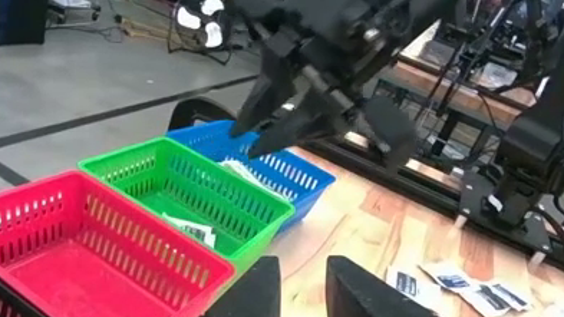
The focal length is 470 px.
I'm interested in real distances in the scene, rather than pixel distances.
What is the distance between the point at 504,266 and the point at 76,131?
2.293 metres

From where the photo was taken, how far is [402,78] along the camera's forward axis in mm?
1962

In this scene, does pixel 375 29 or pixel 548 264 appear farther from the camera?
pixel 548 264

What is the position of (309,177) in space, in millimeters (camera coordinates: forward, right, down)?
(513, 30, 21)

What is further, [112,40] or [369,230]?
[112,40]

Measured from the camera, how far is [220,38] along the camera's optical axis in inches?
177.00

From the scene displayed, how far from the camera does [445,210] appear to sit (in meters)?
0.658

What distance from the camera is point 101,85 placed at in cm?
306.8

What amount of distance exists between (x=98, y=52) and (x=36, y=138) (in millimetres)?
1662

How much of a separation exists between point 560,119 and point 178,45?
169.13 inches

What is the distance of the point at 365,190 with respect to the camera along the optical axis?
2.129 feet

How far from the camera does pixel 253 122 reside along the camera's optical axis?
376 mm

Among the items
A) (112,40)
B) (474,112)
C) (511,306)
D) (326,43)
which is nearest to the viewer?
(326,43)

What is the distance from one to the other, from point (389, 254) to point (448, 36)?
223.5 centimetres

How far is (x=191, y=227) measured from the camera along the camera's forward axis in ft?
1.321

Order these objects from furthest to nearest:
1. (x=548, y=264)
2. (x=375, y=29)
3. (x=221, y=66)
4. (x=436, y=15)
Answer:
(x=221, y=66) > (x=548, y=264) > (x=436, y=15) > (x=375, y=29)

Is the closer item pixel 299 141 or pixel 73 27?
pixel 299 141

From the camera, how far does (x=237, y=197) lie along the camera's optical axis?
428mm

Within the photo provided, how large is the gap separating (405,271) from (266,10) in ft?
0.970

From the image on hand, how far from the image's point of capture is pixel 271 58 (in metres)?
0.366

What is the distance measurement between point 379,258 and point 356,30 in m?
0.272

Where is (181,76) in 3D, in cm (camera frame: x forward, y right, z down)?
(375.9, -80.6, -64.8)

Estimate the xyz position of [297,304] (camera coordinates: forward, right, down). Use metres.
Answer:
(0.383, 0.013, 0.123)
